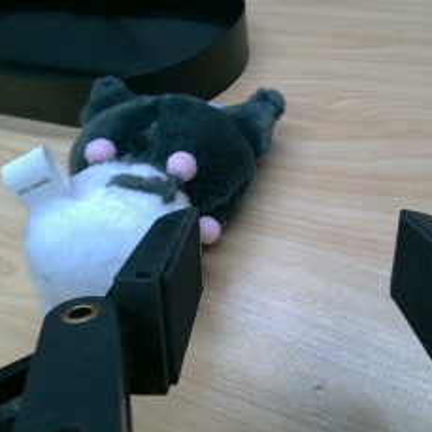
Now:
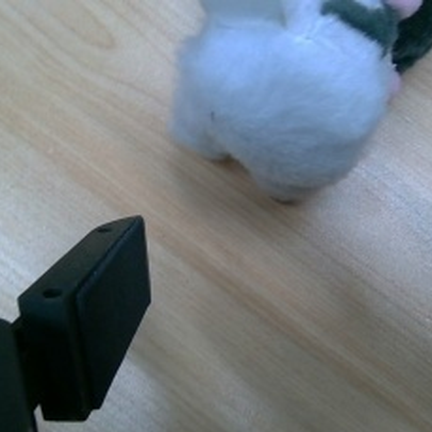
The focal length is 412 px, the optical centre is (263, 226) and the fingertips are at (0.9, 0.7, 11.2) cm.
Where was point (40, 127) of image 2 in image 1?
out of view
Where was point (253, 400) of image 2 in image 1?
out of view
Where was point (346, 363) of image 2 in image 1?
out of view
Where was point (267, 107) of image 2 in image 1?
[74, 253]
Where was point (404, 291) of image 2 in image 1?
[282, 396]
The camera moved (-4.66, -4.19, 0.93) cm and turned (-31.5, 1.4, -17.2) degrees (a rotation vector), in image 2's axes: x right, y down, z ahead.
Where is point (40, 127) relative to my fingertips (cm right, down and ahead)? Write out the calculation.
Same point in image 1: out of view, so can't triangulate
Depth ≈ 13.0 cm
Right of the camera = (x − centre x) × depth / focal length = (40 − 263) × 13.0 / 412 = -7.0 cm
Down from the camera = (y − centre y) × depth / focal length = (127 − 226) × 13.0 / 412 = -3.1 cm
From the fingertips = (right, down, depth) − fingertips = (-7.0, -3.1, 13.0) − (0.9, 0.7, 11.2) = (-7.9, -3.8, 1.8) cm
Between the fingers? no
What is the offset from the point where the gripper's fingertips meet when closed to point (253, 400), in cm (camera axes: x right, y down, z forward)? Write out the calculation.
Same point in image 1: out of view, so can't triangulate
Depth ≈ 11.9 cm
Right of the camera = (x − centre x) × depth / focal length = (253 − 263) × 11.9 / 412 = -0.3 cm
Down from the camera = (y − centre y) × depth / focal length = (400 − 226) × 11.9 / 412 = 5.0 cm
From the fingertips = (right, down, depth) − fingertips = (-0.3, 5.0, 11.9) − (0.9, 0.7, 11.2) = (-1.2, 4.3, 0.7) cm
Between the fingers? no
